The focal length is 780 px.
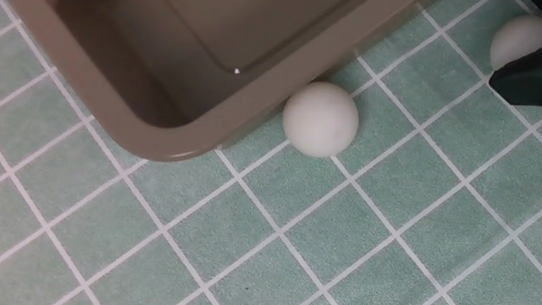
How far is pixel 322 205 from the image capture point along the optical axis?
419 millimetres

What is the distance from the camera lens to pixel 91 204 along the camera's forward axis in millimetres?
438

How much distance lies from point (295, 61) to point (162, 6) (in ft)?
0.494

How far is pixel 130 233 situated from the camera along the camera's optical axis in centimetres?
42.9

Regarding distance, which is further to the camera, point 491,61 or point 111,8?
point 111,8

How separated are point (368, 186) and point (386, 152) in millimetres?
22

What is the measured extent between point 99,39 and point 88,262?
116 millimetres

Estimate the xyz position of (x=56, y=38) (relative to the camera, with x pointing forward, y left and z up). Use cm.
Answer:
(36.8, 9.4, 5.1)

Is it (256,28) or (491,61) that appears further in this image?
(256,28)

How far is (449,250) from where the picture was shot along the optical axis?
0.400 meters

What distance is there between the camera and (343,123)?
1.317 ft

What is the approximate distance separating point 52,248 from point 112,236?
0.032m

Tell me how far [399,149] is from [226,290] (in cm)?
11.9

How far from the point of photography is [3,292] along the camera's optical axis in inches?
16.84

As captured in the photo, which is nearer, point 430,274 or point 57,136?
point 430,274

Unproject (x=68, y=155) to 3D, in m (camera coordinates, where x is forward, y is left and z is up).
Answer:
(0.450, 0.109, -0.002)

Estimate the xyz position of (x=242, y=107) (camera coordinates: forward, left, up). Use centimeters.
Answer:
(34.5, 1.2, 2.0)

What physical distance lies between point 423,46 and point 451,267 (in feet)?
0.427

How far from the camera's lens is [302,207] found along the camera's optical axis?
1.379ft

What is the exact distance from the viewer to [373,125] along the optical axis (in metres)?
0.430

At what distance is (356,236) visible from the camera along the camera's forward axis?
0.410 m
